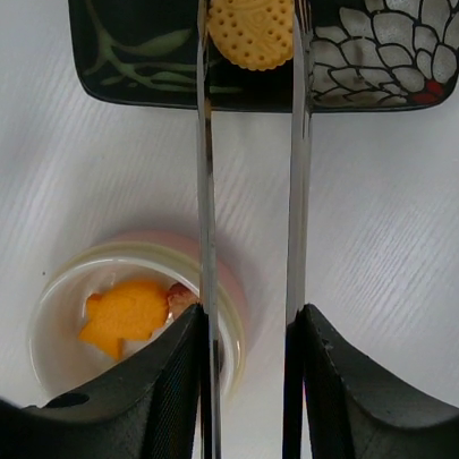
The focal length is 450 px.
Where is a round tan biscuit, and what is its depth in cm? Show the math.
Location: (253, 19)
Endpoints: (209, 22), (292, 22)
Size in pixels = 292 - 209 = 83 px
Physical size ≈ 4.1 cm
Depth = focal length · physical size / size in pixels = 450 · 4.1 / 83 = 22.2 cm
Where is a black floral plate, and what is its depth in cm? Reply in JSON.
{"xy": [128, 31], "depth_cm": 22.6}
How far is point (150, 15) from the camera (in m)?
0.23
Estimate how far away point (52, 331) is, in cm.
24.1
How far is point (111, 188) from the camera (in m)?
0.26
